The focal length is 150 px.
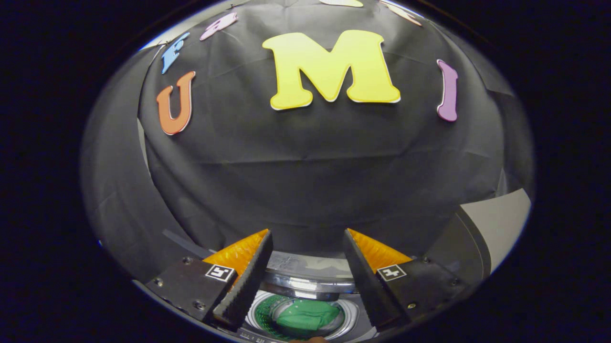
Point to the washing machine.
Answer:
(305, 278)

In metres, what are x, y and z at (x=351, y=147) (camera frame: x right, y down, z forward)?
(0.122, -0.087, 0.441)

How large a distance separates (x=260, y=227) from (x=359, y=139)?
605 mm

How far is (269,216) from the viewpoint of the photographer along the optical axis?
619 mm

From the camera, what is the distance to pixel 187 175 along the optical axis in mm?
570

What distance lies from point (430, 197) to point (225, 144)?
839 millimetres

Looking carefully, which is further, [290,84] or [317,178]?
[317,178]

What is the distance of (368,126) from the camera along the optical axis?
40.1 cm

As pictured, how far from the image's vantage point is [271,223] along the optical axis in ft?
2.09

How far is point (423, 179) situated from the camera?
45.7cm

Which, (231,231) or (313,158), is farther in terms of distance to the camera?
(231,231)

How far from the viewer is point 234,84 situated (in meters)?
0.37

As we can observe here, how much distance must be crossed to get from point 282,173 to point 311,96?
11.64 inches

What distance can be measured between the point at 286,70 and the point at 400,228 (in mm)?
831

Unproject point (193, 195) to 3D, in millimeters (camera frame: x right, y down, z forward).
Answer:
(-618, 134, 630)

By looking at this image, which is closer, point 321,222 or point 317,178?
point 317,178

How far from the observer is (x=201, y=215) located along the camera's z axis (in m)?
0.71

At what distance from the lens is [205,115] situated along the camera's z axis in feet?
1.42
